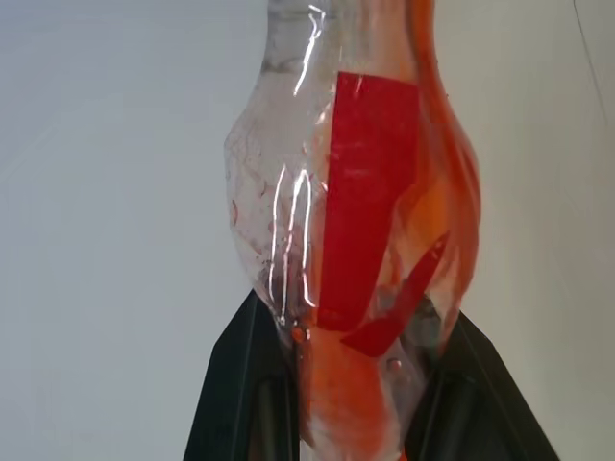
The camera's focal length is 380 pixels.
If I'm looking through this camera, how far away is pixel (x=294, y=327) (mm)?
I'd estimate 67 millimeters.

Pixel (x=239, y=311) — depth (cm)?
Approximately 7.6 centimeters.

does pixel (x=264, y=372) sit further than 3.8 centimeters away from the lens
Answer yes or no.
yes

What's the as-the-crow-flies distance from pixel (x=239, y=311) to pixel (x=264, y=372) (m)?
0.016 meters

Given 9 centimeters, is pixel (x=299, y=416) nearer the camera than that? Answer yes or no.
yes

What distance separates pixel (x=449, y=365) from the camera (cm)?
Depth: 6.9 centimeters.

